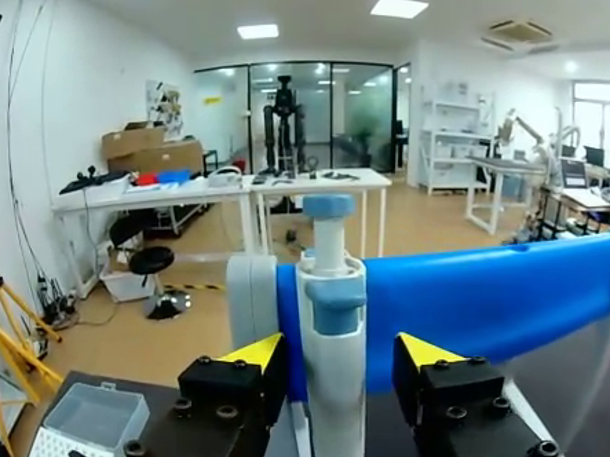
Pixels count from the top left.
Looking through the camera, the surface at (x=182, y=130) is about 4.64 meters away.
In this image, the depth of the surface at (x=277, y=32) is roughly 3.89 meters.
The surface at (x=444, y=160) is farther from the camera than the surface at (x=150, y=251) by 2.20 meters.
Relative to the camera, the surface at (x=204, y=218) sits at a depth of 3.52 meters.
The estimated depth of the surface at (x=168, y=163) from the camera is 2.65 meters.
